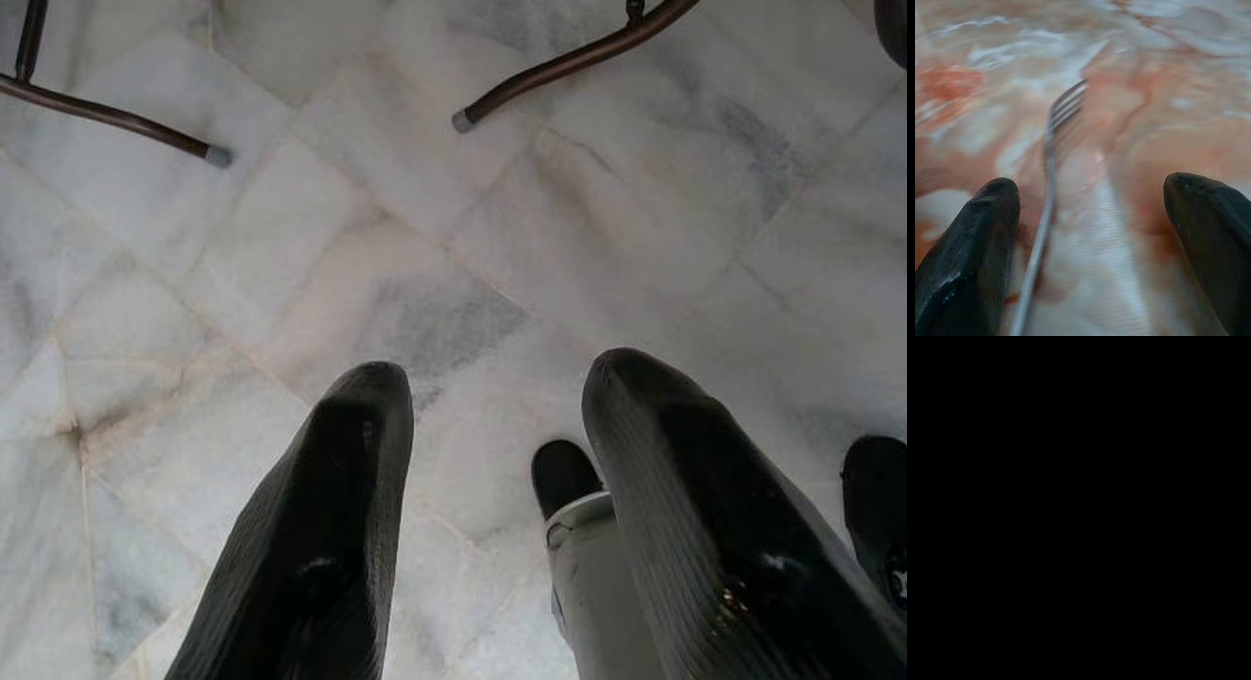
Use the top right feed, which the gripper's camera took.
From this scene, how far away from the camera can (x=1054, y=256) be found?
0.107 m

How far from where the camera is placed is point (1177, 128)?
0.160 meters

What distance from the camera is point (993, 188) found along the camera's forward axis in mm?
88

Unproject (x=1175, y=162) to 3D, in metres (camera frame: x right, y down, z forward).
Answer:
(0.045, -0.003, 0.142)

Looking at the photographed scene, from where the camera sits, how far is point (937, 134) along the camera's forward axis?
0.505ft

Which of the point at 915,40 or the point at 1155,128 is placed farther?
the point at 915,40

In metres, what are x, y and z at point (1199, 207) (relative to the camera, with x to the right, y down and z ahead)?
(0.032, 0.011, 0.081)

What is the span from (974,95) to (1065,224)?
0.378ft

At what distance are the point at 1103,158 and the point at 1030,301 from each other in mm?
75

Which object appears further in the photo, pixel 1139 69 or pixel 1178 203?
pixel 1139 69

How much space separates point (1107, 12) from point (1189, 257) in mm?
261

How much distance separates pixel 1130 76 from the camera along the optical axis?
0.646 ft

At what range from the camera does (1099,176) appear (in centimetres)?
13.5

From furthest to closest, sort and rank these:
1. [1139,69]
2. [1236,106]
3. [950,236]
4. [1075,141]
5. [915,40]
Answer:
[915,40]
[1139,69]
[1236,106]
[1075,141]
[950,236]

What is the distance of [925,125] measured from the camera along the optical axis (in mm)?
158

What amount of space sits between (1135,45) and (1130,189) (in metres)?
0.148

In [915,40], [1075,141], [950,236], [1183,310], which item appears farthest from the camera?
[915,40]

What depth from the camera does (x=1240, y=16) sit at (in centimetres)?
27.2

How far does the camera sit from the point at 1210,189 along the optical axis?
8.1 centimetres

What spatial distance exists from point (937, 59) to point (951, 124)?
89 millimetres

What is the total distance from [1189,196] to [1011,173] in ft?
0.268

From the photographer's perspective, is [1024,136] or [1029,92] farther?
[1029,92]

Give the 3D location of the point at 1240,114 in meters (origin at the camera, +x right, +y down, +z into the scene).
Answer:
(0.091, -0.031, 0.170)
